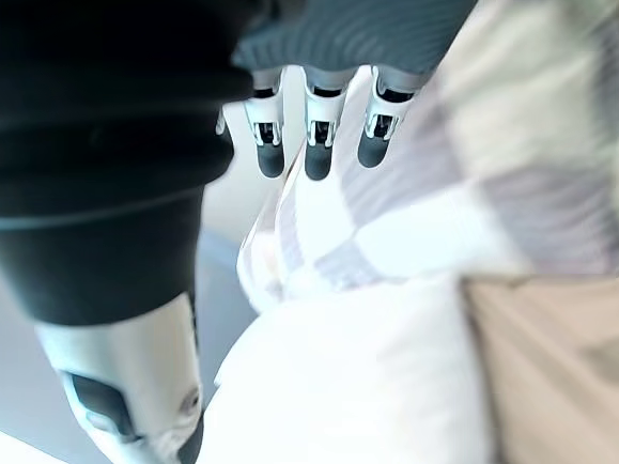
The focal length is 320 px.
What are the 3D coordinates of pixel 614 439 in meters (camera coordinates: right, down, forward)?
(0.163, 0.111, 0.166)

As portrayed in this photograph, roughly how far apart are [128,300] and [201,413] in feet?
0.133

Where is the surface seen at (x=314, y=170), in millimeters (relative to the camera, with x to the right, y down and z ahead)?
(3, -39, 207)

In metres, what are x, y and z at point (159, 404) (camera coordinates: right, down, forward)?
(-0.033, 0.038, 0.068)

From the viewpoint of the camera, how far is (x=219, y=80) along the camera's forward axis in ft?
0.181

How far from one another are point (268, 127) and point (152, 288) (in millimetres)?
126

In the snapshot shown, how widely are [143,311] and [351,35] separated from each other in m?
0.076

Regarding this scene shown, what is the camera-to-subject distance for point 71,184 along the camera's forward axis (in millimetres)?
46

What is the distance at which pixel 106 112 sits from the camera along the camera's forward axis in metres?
0.046

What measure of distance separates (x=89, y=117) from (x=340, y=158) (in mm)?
414

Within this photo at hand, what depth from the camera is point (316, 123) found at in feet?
0.552

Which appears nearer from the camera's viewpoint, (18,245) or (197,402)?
(18,245)

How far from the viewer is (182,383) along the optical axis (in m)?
0.070

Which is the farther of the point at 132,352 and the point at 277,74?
the point at 277,74

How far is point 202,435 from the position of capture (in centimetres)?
8.4

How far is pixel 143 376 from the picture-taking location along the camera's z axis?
64 mm

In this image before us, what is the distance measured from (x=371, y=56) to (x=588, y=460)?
0.752 feet

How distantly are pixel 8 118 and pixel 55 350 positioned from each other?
43mm

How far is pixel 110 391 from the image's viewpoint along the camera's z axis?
6.3cm

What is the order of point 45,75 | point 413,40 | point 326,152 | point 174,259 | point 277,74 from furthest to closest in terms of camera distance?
point 326,152 > point 277,74 > point 413,40 > point 174,259 > point 45,75

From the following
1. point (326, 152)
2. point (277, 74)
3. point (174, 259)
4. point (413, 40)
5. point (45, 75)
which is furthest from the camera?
point (326, 152)

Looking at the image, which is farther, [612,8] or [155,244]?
[612,8]

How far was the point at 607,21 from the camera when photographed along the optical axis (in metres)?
0.218
